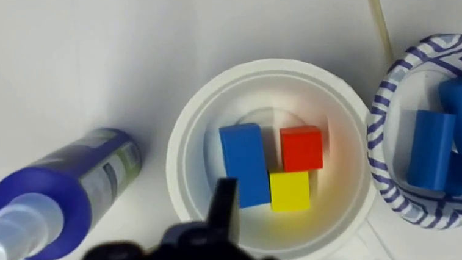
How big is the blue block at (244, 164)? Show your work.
Real span ≈ 6.6 cm
Edge pixels: (238, 124), (251, 205)
Span in pixels = √((251 - 238)² + (205 - 124)²) = 82 px
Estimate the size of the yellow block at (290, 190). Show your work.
Real span ≈ 3.0 cm
Edge pixels: (271, 192), (309, 190)
Span in pixels = √((309 - 271)² + (192 - 190)²) = 38 px
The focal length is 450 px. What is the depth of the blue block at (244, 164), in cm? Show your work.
Distance = focal length · real span / span in pixels = 450 · 6.6 / 82 = 36.2 cm
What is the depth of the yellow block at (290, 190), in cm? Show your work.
Distance = focal length · real span / span in pixels = 450 · 3.0 / 38 = 35.5 cm
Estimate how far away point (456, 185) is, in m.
0.375
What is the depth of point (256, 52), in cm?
37.5
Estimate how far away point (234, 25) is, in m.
0.370
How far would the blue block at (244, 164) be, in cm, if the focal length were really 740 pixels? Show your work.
Distance = focal length · real span / span in pixels = 740 · 6.6 / 82 = 59.6 cm
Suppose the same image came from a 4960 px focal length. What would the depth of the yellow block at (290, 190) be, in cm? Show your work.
Distance = focal length · real span / span in pixels = 4960 · 3.0 / 38 = 391.6 cm
